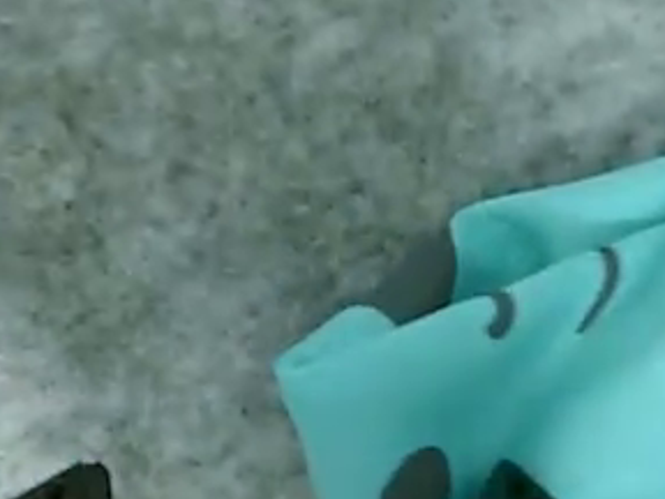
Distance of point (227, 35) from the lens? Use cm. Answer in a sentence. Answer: From the viewpoint of this photo, point (227, 35) is 12.9 centimeters away.
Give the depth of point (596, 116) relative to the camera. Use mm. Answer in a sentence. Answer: The distance between the lens and point (596, 116) is 137 millimeters.
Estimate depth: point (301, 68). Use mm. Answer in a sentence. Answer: The camera is separated from point (301, 68) by 131 millimeters.
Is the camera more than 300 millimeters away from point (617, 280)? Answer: No.
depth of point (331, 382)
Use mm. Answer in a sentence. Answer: The range from the camera to point (331, 382) is 117 millimeters.
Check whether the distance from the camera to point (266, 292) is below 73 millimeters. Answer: No.
